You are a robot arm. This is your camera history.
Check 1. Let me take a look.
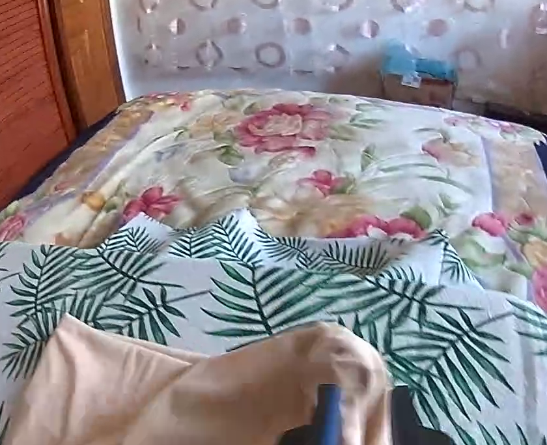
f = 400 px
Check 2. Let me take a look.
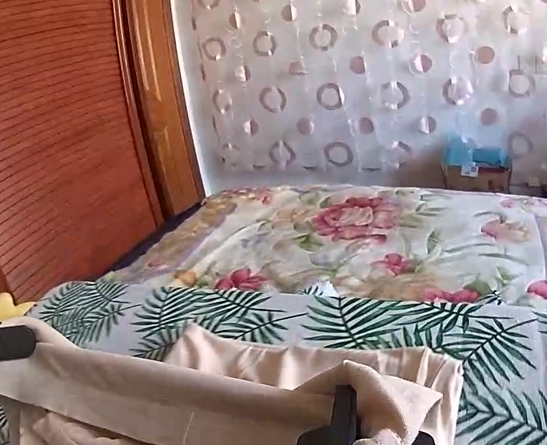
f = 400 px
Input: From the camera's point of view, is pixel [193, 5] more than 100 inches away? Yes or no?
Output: No
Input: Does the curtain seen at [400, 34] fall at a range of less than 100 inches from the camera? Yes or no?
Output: Yes
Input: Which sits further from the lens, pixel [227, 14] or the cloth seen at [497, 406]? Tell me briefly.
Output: I think pixel [227, 14].
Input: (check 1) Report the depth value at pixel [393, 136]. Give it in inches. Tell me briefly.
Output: Approximately 39.4 inches.
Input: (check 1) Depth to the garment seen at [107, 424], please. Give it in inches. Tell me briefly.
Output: I'd say 7.7 inches.
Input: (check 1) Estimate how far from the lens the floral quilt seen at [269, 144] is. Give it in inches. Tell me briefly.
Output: 39.6 inches, roughly.
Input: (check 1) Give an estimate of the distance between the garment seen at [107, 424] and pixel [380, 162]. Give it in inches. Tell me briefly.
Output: About 32.4 inches.
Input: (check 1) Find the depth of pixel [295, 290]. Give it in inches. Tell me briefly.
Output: 10.4 inches.
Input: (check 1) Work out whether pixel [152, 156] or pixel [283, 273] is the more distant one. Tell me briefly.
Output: Pixel [152, 156], by depth.
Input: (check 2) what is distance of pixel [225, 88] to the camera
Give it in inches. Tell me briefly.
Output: Around 86.4 inches.
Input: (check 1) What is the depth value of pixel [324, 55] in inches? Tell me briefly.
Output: 69.5 inches.
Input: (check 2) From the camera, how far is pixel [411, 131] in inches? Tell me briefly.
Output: About 73.7 inches from the camera.
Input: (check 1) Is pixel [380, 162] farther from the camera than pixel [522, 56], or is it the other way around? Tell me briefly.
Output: I'd go with pixel [522, 56].
